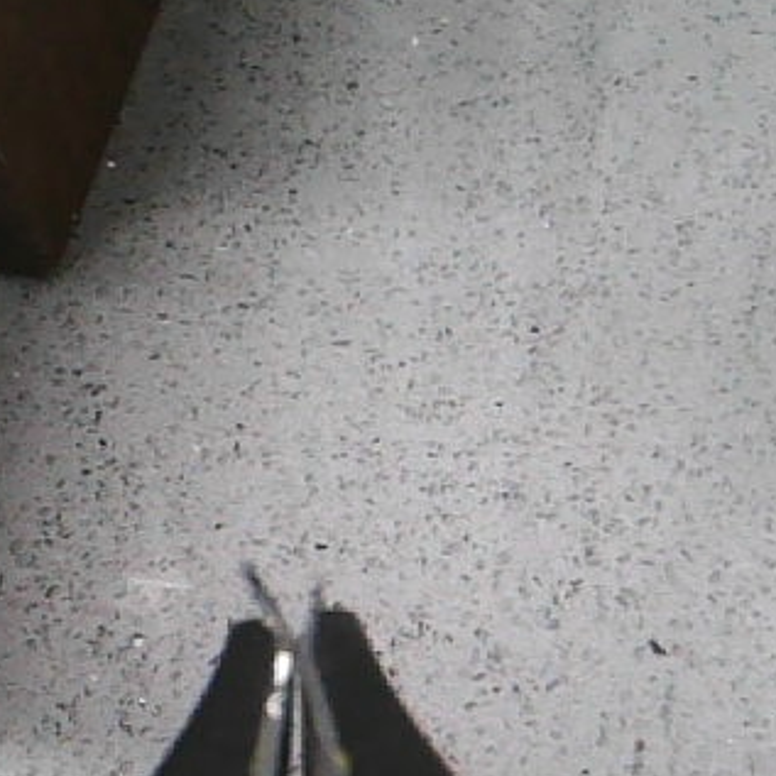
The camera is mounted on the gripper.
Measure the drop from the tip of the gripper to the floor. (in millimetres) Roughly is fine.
approx. 128 mm

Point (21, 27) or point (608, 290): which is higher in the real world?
point (21, 27)

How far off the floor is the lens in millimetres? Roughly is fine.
approx. 243 mm

